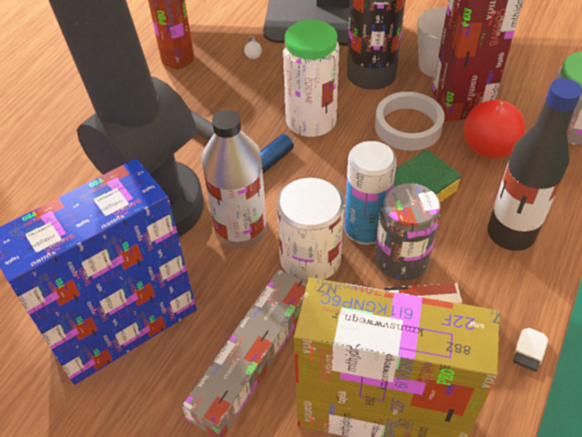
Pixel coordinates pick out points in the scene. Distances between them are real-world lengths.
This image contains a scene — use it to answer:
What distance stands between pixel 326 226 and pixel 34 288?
0.298 m

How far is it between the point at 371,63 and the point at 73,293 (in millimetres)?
555

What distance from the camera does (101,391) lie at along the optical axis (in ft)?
2.379

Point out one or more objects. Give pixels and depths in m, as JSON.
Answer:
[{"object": "jar", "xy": [406, 231], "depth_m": 0.731}, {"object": "box", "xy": [245, 356], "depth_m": 0.704}]

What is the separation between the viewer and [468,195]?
883 mm

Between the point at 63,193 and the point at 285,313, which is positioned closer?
the point at 285,313

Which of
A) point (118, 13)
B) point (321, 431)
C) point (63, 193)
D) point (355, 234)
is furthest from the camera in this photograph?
point (63, 193)

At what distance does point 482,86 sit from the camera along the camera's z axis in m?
0.924

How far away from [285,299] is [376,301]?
19.6 centimetres

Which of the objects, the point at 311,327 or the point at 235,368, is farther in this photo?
the point at 235,368

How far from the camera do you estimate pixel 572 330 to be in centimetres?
169.5

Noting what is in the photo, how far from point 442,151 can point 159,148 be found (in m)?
0.399

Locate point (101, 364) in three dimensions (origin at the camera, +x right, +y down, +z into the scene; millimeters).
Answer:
(-206, 159, 736)

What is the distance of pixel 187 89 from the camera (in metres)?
1.026

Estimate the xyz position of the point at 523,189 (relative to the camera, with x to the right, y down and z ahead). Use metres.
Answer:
(0.256, -0.032, 0.745)

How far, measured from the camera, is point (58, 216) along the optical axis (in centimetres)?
61.3

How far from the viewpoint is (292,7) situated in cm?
113.4

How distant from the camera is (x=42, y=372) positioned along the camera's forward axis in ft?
2.430
